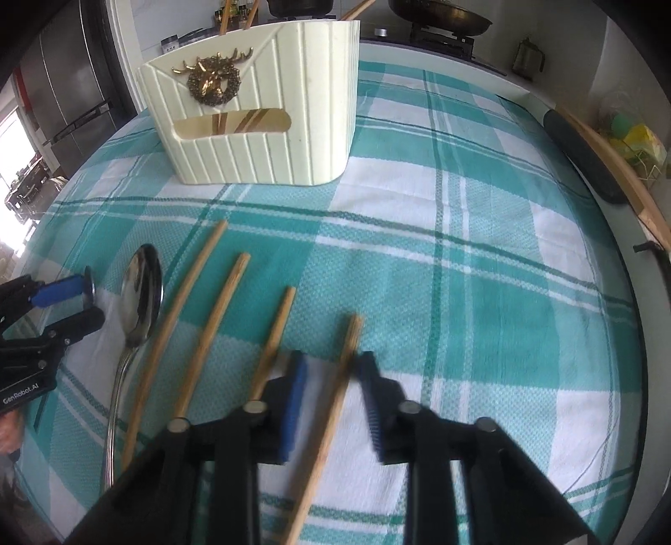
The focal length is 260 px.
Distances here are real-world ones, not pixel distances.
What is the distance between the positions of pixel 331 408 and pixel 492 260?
0.143 metres

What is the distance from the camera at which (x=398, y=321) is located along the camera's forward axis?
0.444 feet

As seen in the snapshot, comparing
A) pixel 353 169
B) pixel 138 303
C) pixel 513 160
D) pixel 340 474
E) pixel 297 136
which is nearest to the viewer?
pixel 340 474

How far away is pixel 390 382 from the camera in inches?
3.62

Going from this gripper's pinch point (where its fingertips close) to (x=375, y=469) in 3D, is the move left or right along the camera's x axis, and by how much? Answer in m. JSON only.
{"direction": "right", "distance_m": 0.020}

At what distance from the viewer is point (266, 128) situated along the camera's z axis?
0.473 feet

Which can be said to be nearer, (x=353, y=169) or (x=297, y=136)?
(x=297, y=136)

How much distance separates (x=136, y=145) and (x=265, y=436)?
0.428 m

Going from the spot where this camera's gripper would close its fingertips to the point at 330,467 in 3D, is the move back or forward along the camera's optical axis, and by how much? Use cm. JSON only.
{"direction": "back", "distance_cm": 2.9}

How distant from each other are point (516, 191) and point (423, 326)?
0.610ft

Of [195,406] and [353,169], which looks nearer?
[195,406]

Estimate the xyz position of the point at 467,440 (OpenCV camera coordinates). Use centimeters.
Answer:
(3.9, 4.3, 5.7)

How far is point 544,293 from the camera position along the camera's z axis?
0.464 ft

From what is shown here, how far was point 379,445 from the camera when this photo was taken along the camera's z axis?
0.067 m

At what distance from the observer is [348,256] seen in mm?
155

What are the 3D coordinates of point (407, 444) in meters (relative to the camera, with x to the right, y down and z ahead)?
(0.022, 0.044, 0.061)

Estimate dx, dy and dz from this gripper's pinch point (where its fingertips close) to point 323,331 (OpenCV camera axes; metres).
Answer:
(-0.005, -0.015, 0.004)

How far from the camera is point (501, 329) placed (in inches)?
5.15

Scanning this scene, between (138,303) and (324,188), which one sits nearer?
(138,303)

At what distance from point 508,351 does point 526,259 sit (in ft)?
0.264

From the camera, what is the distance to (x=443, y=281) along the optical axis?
14.7 cm

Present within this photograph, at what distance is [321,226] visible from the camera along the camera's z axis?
0.546ft

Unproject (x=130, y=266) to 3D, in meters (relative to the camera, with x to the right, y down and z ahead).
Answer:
(-0.127, -0.015, 0.126)

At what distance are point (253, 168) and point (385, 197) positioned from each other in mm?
102

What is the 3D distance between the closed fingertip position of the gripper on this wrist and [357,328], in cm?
2.1

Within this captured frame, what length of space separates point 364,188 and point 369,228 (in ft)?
0.133

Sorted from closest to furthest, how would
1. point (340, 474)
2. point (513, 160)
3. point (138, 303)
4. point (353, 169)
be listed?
point (340, 474) → point (138, 303) → point (353, 169) → point (513, 160)
